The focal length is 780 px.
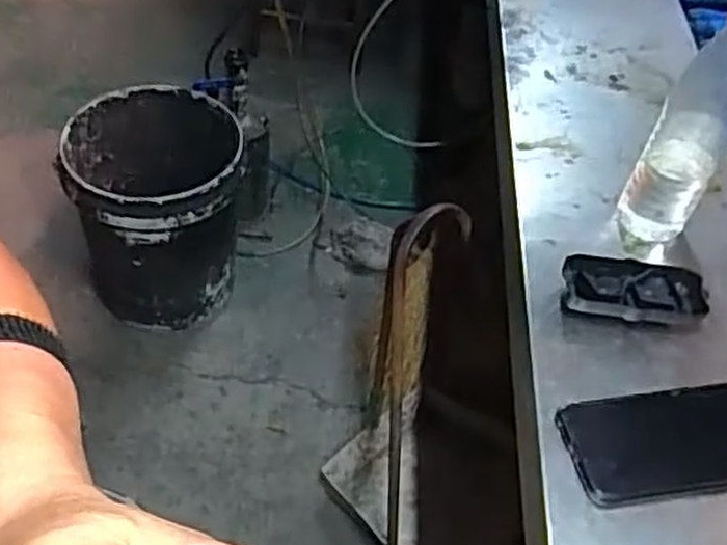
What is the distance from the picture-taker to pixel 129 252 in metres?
1.32

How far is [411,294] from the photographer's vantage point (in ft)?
4.75

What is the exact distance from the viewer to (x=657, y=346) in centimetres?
67.2

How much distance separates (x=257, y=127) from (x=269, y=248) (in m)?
0.28

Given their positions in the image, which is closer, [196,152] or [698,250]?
[698,250]

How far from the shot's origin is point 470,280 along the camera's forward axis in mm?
1181

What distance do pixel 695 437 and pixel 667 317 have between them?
10.2 cm

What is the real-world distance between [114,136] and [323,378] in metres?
0.60

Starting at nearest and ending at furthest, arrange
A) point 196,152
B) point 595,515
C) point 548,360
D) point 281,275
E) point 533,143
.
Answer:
point 595,515 → point 548,360 → point 533,143 → point 196,152 → point 281,275

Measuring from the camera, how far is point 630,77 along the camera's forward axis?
0.92 m

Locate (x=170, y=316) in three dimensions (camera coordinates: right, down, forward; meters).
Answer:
(-0.370, 0.084, 1.477)

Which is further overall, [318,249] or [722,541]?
[318,249]

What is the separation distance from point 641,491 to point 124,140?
1143 millimetres

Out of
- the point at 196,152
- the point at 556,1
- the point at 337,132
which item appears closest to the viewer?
the point at 556,1

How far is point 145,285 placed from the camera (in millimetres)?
1393

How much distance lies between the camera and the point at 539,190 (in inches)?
30.68

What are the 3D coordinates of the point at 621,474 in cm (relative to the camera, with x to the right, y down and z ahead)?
(18.2, 14.3, 57.4)

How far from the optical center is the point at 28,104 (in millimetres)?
1930

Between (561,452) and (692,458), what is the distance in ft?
0.31

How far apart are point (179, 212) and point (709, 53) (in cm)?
85.0

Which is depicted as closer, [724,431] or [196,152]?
[724,431]

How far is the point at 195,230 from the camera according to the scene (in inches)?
51.39

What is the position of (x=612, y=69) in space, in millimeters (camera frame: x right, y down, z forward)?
(286, -236, 939)
